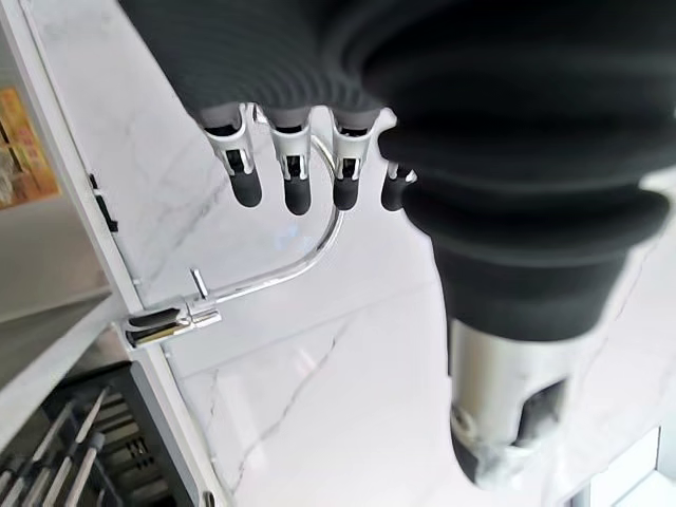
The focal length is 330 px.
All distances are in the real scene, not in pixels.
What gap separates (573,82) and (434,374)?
78.4cm

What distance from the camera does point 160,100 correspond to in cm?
47.1

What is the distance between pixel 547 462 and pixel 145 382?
3.644ft

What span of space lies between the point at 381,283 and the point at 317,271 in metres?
0.139

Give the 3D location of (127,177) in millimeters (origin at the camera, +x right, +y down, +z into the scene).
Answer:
(-304, -131, 470)

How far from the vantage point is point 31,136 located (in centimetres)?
34.1

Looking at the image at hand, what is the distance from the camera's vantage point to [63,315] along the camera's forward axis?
320mm

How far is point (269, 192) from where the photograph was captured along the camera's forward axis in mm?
549

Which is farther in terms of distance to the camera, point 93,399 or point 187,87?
point 93,399

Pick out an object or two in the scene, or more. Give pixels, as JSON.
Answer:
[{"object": "marble wall", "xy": [317, 390]}, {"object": "faucet", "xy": [255, 277]}]

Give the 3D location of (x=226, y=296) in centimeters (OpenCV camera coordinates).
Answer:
(-16.7, 3.6, 47.6)

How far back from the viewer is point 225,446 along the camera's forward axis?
59.2 centimetres

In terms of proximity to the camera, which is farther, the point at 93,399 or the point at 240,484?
the point at 240,484

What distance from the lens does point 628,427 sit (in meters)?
1.110

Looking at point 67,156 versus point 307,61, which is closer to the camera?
point 307,61

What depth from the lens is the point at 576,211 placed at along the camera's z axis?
52mm

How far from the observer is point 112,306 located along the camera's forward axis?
36.9cm

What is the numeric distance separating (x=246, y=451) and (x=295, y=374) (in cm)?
16.2
